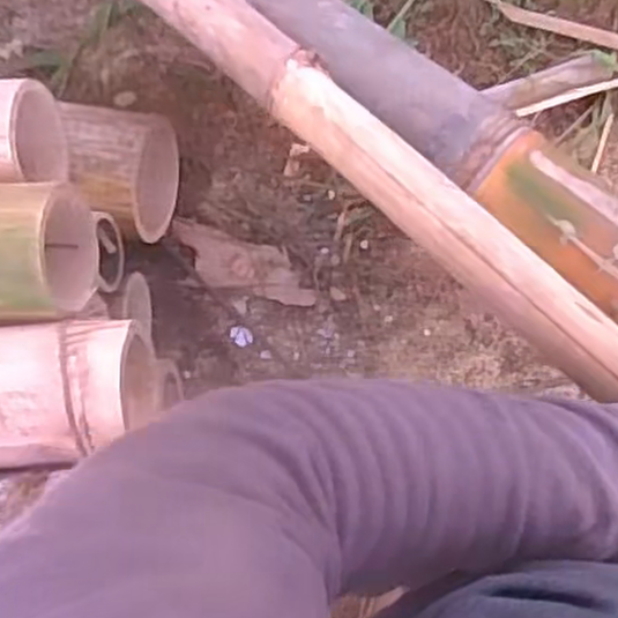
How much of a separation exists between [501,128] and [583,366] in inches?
6.07

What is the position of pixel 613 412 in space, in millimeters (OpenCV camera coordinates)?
(133, 45, 353)

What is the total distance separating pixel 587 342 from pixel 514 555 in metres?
0.140

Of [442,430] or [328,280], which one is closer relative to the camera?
[442,430]

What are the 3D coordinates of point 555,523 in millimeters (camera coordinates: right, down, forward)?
(101, 88, 332)

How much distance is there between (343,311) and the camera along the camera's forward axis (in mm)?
662

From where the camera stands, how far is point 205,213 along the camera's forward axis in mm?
686

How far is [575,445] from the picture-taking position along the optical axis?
0.336 m

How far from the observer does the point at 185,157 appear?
0.698m

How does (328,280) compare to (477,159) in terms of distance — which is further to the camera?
(328,280)

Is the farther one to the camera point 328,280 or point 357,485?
point 328,280

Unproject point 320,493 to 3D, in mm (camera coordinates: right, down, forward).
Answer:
(5, 63, 284)

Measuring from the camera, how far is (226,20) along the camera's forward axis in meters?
0.503

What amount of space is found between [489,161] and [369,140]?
7.4 centimetres

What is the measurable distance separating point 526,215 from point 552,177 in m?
0.026

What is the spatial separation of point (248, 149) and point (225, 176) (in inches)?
1.11

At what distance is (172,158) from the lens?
2.156 ft

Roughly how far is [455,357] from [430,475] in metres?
0.350

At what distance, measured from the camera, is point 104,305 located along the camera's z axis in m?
0.580

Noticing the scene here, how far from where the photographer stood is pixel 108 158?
1.955 ft

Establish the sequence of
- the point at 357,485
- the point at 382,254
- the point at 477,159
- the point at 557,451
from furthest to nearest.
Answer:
the point at 382,254 → the point at 477,159 → the point at 557,451 → the point at 357,485

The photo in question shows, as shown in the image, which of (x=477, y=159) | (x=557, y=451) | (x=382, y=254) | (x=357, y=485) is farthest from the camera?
(x=382, y=254)

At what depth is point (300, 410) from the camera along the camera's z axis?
297mm
